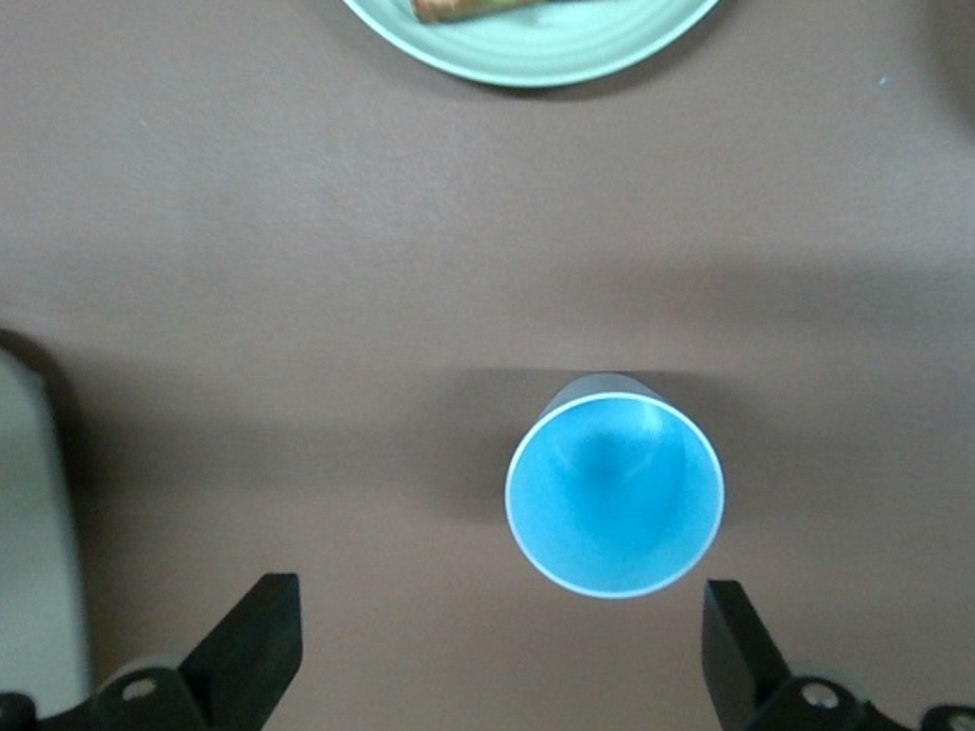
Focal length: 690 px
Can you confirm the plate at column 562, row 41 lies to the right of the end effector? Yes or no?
yes

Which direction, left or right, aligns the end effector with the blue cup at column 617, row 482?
right

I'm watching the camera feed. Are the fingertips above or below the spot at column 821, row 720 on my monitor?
above

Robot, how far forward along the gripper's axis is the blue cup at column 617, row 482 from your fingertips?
15.8 cm

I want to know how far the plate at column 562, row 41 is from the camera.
28.5 cm

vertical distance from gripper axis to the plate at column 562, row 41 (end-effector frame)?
18.3 cm up

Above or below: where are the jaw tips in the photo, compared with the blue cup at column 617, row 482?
below

